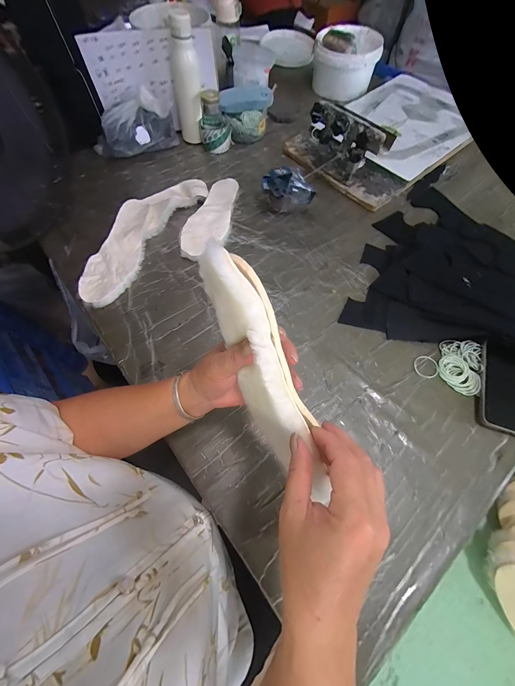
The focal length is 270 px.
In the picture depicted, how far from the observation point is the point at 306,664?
16.6cm

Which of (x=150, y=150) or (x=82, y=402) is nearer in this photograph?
(x=82, y=402)

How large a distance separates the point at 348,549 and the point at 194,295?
1.566ft

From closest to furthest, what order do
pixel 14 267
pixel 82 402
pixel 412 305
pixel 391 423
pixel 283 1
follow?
pixel 82 402 → pixel 391 423 → pixel 412 305 → pixel 14 267 → pixel 283 1

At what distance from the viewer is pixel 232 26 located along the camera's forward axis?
0.76m

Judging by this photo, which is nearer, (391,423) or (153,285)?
(391,423)

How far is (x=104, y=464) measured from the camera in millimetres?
273

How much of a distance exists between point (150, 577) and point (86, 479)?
0.10 m

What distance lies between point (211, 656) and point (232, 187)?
77.7 centimetres

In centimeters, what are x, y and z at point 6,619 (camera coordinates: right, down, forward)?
(-15.0, 16.5, 15.9)

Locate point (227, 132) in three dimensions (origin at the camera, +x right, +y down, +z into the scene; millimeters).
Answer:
(-82, -570, 720)

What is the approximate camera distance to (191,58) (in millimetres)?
642

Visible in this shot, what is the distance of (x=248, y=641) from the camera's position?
346 millimetres

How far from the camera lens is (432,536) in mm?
355

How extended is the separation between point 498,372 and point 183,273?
1.998 feet

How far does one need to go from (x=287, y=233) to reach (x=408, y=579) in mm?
631

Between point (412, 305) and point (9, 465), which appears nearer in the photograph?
point (9, 465)

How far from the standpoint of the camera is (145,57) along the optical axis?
0.67m

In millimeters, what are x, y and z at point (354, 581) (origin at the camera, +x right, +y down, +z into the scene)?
(61, 151, 168)

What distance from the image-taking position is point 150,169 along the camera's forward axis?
718 millimetres

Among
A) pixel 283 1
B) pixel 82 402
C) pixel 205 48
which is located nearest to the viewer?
pixel 82 402

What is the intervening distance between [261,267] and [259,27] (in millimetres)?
1136

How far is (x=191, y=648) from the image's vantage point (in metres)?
0.19
